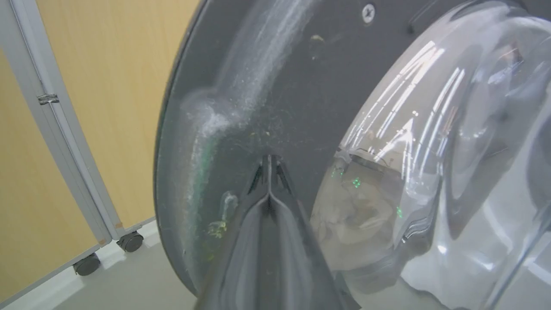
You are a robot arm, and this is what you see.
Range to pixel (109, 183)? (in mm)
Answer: 603 mm
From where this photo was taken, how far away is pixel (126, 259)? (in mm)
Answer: 671 mm
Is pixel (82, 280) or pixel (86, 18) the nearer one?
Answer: pixel (86, 18)
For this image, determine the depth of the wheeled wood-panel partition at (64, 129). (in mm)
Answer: 486 mm
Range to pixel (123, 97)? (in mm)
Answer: 554 mm
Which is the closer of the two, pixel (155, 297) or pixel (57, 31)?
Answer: pixel (57, 31)
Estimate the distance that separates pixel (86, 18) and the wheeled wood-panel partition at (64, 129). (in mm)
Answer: 264 mm
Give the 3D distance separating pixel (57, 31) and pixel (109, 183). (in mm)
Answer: 397 mm
